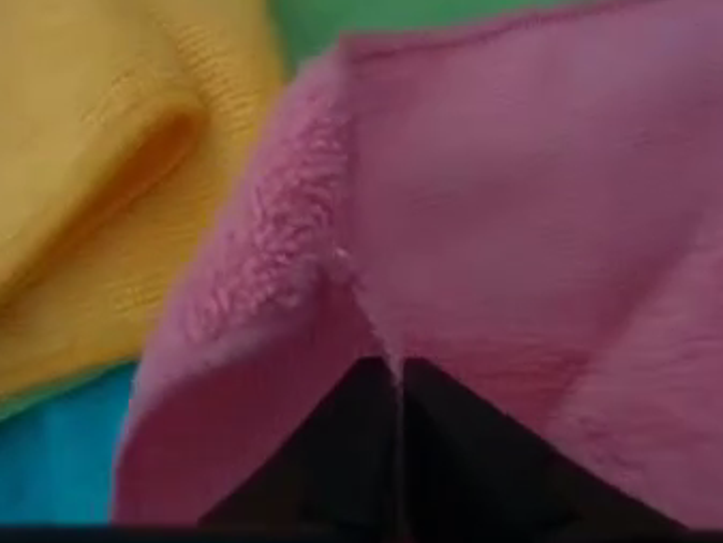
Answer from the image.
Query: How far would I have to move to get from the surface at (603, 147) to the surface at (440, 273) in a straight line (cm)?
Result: Somewhere around 4.1cm.
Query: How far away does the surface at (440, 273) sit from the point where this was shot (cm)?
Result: 13.1cm or so.
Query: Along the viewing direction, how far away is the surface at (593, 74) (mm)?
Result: Roughly 143mm.
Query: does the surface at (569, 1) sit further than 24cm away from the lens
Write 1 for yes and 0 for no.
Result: 0
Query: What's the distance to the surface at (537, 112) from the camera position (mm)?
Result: I'd estimate 140mm.
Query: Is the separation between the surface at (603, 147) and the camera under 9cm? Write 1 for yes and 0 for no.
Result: 0
